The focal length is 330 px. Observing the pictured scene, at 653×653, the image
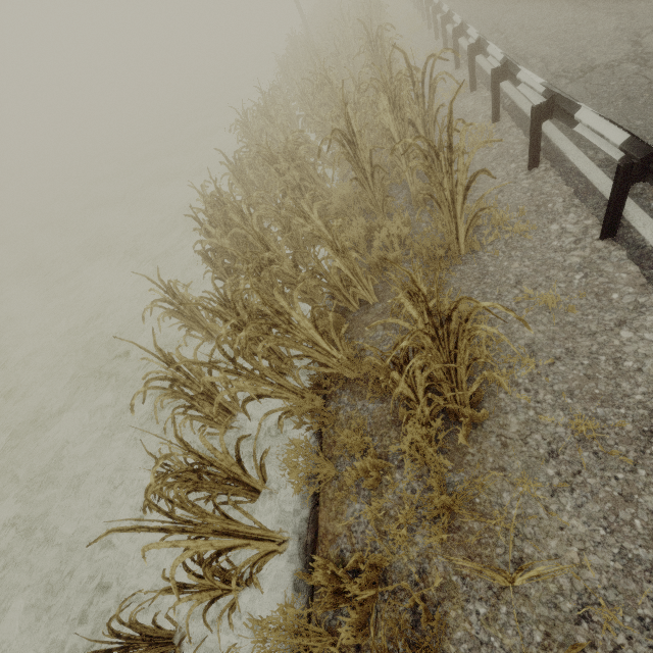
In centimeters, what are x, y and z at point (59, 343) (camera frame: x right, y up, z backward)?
(-753, -48, -922)

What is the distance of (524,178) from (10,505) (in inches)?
399

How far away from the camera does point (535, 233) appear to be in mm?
4234

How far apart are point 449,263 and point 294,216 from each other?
2454 millimetres

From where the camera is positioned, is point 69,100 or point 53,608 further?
point 69,100

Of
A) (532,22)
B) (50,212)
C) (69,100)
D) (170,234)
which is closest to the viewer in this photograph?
(532,22)

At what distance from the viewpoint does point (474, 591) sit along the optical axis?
2344mm

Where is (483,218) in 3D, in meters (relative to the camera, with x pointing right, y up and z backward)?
(2.30, 1.58, -4.79)

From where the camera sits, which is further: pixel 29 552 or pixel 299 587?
pixel 29 552

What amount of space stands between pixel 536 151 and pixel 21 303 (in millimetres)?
17463

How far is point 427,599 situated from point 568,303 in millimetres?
3078

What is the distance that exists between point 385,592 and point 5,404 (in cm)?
1021

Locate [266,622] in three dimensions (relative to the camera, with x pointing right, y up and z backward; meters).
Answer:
(-0.40, -2.01, -2.21)

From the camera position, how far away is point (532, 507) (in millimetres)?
2516

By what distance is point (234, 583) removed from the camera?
264 cm

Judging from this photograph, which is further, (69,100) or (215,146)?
(69,100)

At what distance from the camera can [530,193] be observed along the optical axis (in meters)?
4.73

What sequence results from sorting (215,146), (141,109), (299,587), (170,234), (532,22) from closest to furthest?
1. (299,587)
2. (532,22)
3. (170,234)
4. (215,146)
5. (141,109)

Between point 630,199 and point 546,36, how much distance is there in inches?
259

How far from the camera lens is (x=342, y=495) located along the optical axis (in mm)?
3162

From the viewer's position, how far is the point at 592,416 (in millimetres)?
2736
